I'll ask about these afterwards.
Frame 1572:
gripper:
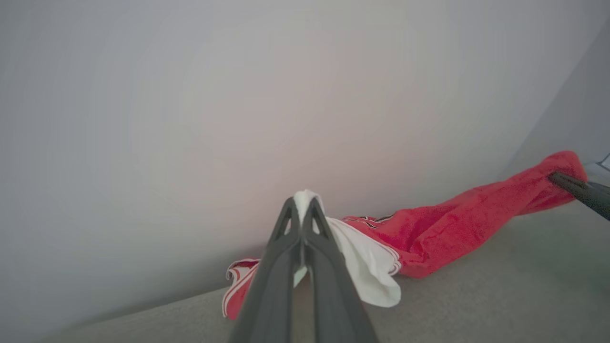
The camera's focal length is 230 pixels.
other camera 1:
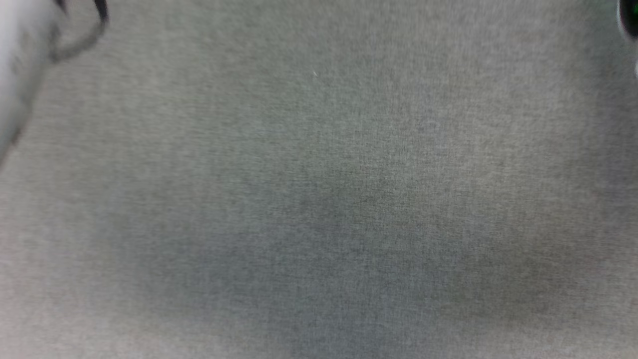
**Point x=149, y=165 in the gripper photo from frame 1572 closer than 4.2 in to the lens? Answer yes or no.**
no

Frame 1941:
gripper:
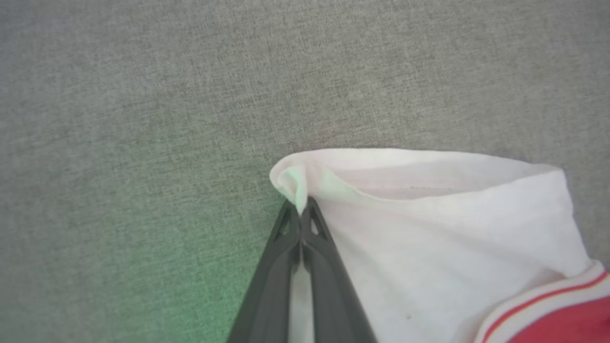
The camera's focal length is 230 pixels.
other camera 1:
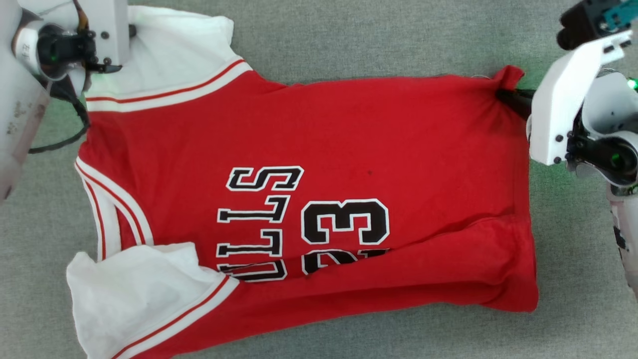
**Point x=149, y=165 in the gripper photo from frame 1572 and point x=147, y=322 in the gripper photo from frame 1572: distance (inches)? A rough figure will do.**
I'd say 6 in.

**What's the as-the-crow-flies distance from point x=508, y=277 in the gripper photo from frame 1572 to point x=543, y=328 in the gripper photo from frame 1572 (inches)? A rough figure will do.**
That's roughly 2 in.

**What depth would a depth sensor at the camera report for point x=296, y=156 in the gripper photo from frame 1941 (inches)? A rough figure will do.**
The camera is 4 in from point x=296, y=156 in the gripper photo from frame 1941.

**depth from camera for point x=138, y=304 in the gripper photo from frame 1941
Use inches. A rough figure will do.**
Point x=138, y=304 in the gripper photo from frame 1941 sits about 4 in away.

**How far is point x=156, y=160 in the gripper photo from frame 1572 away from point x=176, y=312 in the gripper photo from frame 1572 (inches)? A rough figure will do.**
Estimated: 6 in.

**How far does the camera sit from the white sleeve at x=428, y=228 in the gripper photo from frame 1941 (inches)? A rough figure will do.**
Close to 4 in.

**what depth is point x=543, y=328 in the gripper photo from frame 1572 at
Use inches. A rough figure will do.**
The depth is 8 in.

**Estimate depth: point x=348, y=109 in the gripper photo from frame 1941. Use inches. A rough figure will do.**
That's 4 in.

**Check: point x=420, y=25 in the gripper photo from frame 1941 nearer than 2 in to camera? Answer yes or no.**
no

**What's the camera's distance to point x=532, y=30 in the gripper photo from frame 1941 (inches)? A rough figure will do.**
Somewhere near 4 in.

